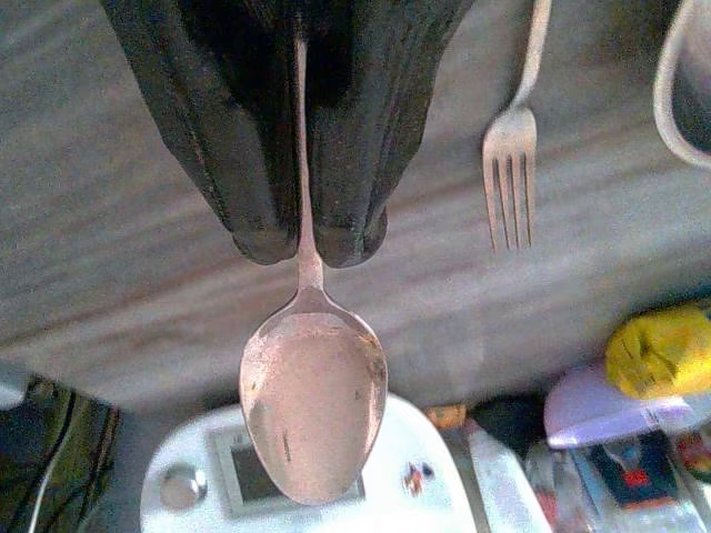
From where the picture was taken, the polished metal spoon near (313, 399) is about thirteen centimetres away.
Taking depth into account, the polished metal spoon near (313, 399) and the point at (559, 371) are forty-two centimetres apart.
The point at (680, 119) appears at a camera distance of sixteen centimetres.
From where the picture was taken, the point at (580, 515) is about fifty-three centimetres away.
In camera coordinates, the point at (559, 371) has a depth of forty-eight centimetres.
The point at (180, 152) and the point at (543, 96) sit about fifteen centimetres from each other.
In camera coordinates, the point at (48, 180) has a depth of seventeen centimetres.
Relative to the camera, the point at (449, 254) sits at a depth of twenty-six centimetres.
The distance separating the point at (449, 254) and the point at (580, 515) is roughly forty-six centimetres.
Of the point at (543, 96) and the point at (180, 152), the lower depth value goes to the point at (180, 152).
